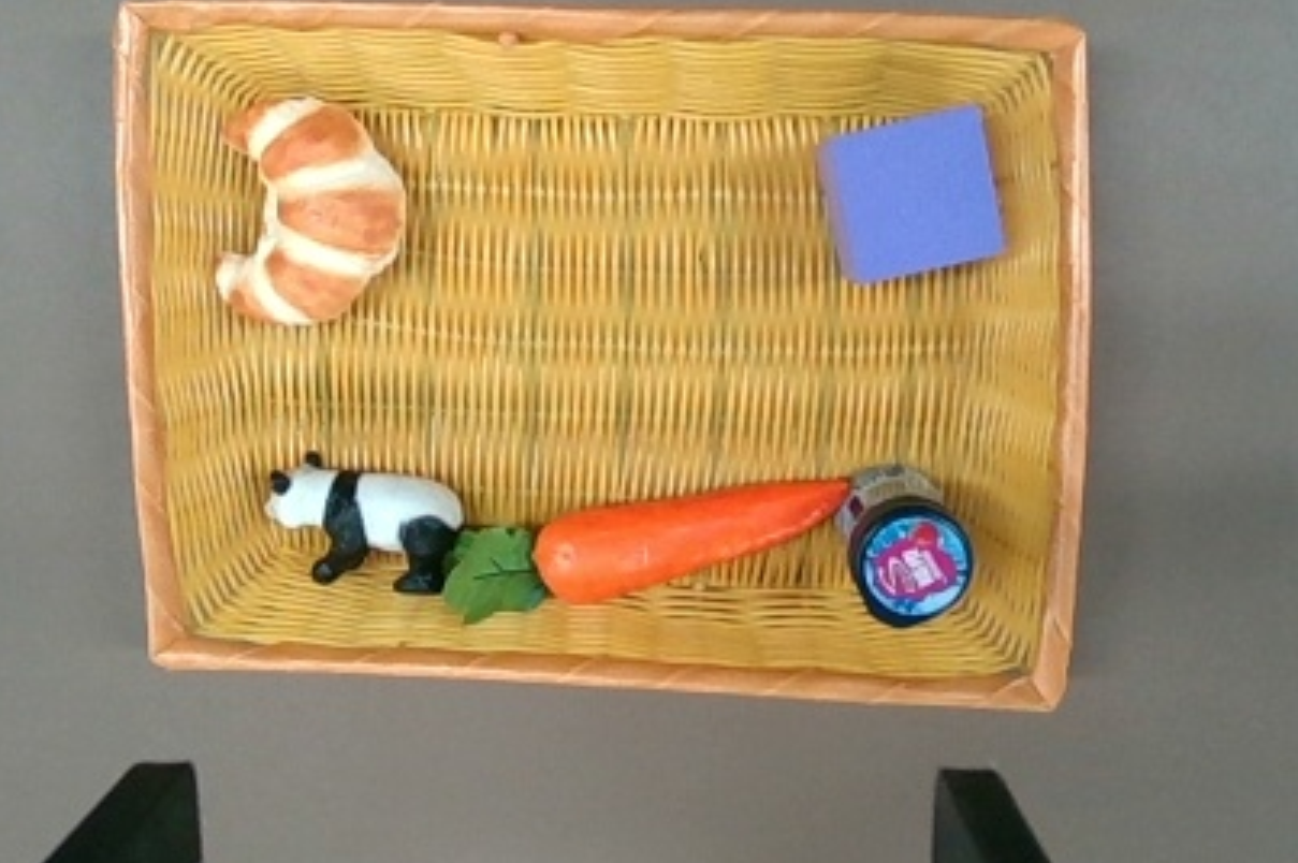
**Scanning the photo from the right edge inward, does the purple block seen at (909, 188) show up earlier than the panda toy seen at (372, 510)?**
Yes.

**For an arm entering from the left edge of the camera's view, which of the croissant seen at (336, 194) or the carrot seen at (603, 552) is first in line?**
The croissant.

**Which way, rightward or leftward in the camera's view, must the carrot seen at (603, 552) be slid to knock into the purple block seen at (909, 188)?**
Rightward.

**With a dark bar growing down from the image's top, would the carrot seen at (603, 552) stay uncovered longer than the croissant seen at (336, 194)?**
Yes.

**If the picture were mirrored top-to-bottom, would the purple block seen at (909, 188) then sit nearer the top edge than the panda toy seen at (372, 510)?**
No.

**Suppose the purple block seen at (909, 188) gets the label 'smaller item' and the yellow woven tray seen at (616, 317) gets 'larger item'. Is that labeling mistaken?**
No.

